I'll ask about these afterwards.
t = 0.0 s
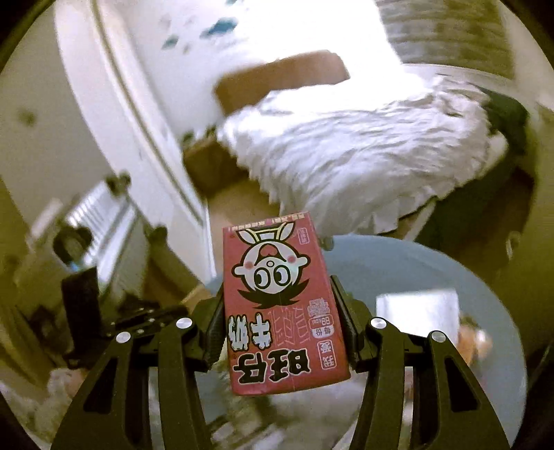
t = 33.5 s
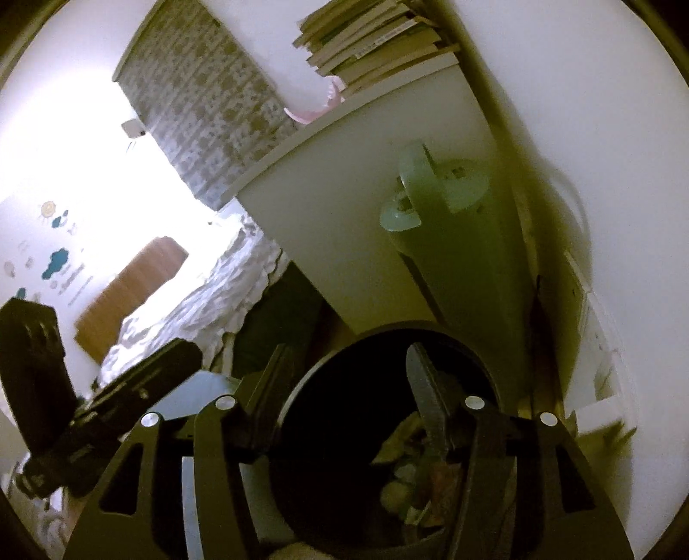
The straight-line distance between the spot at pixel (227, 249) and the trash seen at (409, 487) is 176.7 centimetres.
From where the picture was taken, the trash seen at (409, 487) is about 35.0 centimetres away.
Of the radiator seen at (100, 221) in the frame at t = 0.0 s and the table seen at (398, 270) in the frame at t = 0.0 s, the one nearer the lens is the table.
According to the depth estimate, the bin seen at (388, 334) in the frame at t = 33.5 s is 33.2 centimetres from the camera.
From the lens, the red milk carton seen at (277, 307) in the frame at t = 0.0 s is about 9.2 centimetres away.
